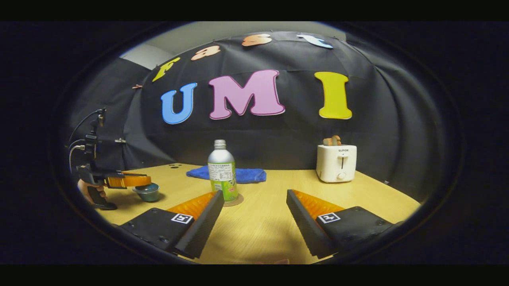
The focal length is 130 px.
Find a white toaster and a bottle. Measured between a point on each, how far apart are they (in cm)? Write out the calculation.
White toaster: pixel (336, 157), depth: about 34.5 cm
Bottle: pixel (221, 161), depth: about 27.2 cm
Gap in the image plane: about 33.6 cm
Depth gap = 34.5 - 27.2 = 7.3 cm
Distance = sqrt(gap in the image plane^2 + depth gap^2) = sqrt(33.6^2 + 7.3^2) = 34.4 cm
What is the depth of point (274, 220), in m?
0.20
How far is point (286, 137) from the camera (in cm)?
55.3
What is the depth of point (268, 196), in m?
0.33
